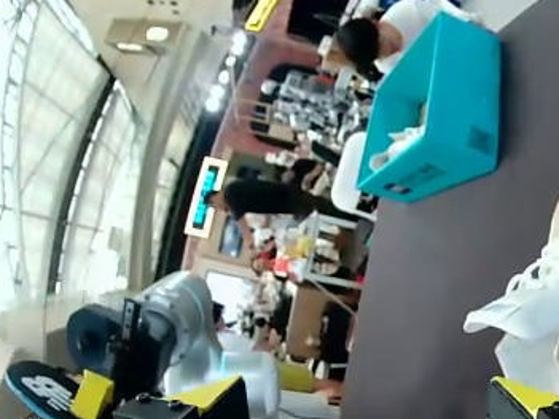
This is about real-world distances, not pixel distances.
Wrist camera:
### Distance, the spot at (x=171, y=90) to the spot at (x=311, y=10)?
287 centimetres

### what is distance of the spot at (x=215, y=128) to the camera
611 centimetres

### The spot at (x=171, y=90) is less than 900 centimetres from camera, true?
yes

